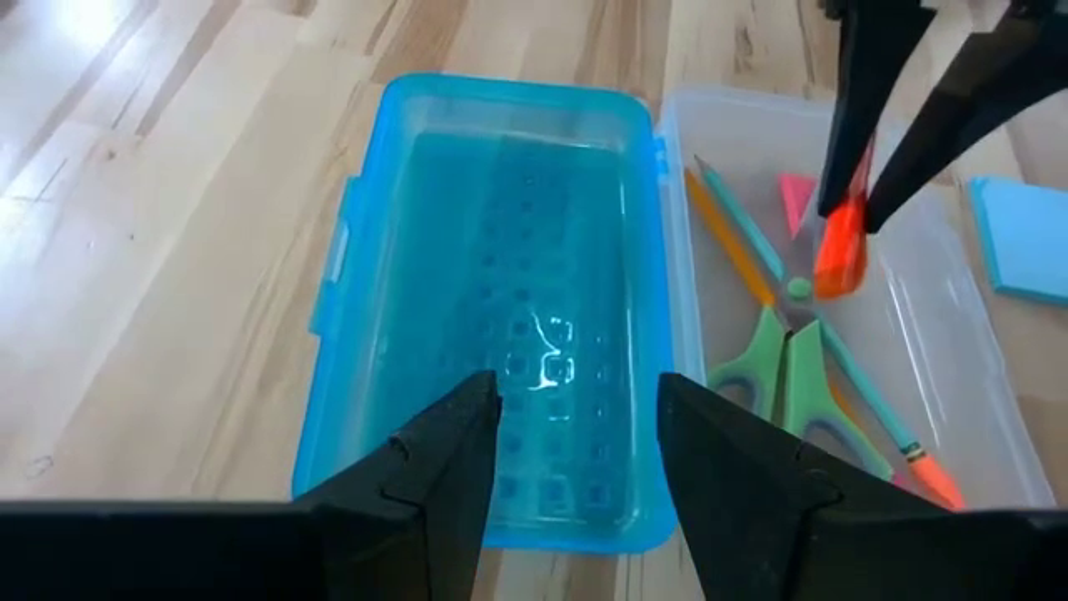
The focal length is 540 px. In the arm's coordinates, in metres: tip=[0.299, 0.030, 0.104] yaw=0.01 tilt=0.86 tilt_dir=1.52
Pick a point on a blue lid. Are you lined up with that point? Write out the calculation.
Blue lid: at (501, 284)
Spot straight below the gripper: (541, 500)
Error right in the picture: about -0.019 m
Error up in the picture: about 0.097 m
Picture right, in the arm's axes = (cos(yaw), sin(yaw)) = (cos(0.01), sin(0.01)) = (1.000, 0.010)
Picture up, in the arm's axes = (-sin(yaw), cos(yaw)) = (-0.010, 1.000)
Move = error right * picture right + error up * picture up = -0.019 * (1.000, 0.010) + 0.097 * (-0.010, 1.000) = (-0.020, 0.097) m
Target = tip + move = (0.299, 0.030) + (-0.020, 0.097) = (0.279, 0.127) m
Distance to move = sqrt((-0.020)^2 + 0.097^2) = 0.099 m
Lined up (within 0.02 m)? 0.099 >= 0.02, so no
